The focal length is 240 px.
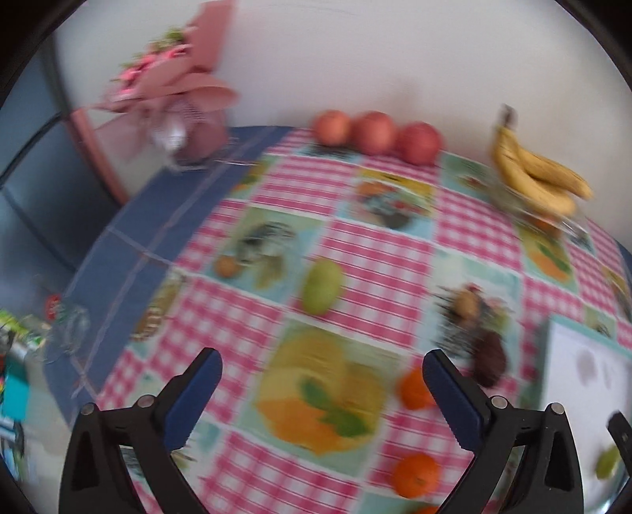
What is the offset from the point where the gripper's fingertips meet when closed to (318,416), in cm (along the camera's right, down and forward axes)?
(-0.1, 7.8, 4.5)

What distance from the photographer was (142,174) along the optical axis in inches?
34.31

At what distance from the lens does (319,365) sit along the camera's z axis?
0.650 feet

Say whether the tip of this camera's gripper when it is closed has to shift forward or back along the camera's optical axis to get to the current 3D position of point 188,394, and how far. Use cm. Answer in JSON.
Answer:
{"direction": "back", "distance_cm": 5.8}

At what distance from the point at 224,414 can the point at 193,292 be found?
0.458 feet

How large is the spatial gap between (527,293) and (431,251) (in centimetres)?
13.3

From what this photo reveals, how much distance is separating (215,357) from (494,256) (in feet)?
0.958

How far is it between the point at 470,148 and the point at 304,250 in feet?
1.213

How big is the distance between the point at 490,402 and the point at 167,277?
328 mm

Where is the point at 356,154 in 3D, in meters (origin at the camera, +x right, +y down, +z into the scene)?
(0.060, -0.205, 0.362)

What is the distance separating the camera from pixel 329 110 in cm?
35.0

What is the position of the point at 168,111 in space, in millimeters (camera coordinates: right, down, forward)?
(-234, -257, 253)

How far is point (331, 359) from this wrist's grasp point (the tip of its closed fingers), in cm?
7.9

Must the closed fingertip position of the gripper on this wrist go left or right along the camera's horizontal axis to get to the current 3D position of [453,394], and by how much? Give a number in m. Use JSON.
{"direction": "right", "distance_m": 0.051}

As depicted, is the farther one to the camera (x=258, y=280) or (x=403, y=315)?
(x=258, y=280)

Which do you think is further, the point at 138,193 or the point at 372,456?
the point at 138,193

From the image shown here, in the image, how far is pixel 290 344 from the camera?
8.29 inches

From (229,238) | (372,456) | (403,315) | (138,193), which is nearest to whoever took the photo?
(372,456)

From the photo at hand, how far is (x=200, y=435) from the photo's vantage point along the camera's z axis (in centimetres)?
16.6

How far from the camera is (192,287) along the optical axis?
252mm

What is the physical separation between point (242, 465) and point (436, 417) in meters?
0.169

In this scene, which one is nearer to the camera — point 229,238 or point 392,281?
point 392,281

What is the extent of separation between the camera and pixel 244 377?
19.6 centimetres

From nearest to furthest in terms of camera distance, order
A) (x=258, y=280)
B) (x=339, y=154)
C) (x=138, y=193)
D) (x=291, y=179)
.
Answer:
(x=258, y=280)
(x=291, y=179)
(x=339, y=154)
(x=138, y=193)

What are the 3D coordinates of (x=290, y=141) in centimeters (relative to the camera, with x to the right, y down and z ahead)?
(-5.7, -26.2, 40.8)

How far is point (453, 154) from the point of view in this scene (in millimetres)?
357

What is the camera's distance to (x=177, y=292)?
0.821 ft
